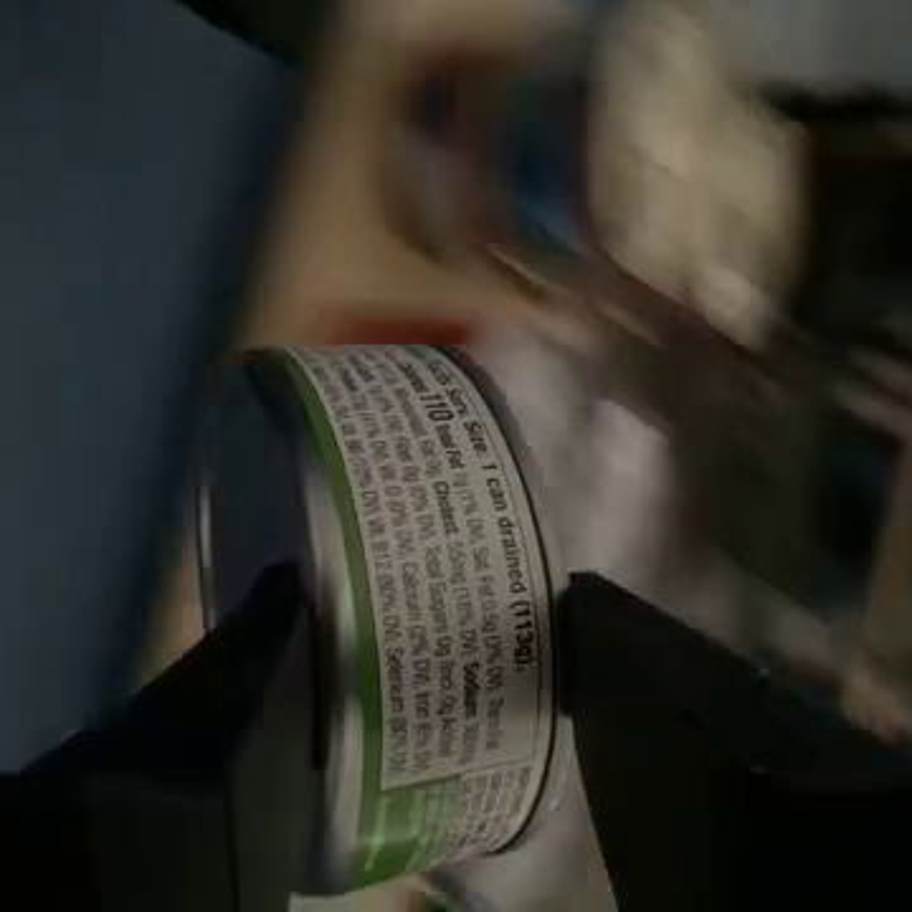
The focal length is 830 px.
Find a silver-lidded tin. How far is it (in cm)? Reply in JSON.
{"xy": [371, 480], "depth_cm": 9.7}
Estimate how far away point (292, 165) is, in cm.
30.4
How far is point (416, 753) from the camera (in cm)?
9.3
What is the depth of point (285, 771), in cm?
8.3
